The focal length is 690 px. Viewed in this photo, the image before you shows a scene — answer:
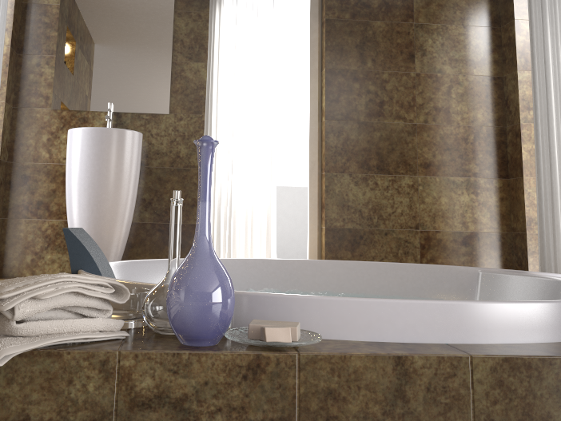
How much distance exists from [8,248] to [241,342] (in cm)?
340

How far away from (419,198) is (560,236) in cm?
92

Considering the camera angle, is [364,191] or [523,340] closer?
[523,340]

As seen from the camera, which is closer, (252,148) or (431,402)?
(431,402)

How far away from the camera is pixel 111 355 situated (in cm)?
132

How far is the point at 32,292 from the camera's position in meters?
1.26

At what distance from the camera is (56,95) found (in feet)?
14.4

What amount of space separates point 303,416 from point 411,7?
395 centimetres

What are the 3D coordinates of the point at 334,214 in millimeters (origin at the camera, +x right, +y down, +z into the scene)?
(353, 18, 4663)

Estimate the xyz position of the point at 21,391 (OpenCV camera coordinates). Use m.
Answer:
(-0.47, 0.32, 1.29)

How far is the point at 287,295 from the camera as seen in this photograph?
61.3 inches

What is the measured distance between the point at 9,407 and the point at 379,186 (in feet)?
12.0

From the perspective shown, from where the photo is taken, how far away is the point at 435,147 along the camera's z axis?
4773mm

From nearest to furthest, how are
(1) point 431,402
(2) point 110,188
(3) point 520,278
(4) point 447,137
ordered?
1. (1) point 431,402
2. (3) point 520,278
3. (2) point 110,188
4. (4) point 447,137

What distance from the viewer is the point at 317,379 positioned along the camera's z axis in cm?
137

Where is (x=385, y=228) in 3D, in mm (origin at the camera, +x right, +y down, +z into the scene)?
(690, 104, 4711)

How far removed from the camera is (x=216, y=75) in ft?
14.9

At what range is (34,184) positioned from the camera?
4.38m

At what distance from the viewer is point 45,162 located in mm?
4389

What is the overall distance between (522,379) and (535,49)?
11.2 ft

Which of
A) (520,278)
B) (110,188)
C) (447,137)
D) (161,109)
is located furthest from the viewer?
(447,137)

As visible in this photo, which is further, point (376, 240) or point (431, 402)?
point (376, 240)

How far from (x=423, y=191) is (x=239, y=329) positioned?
3444 mm
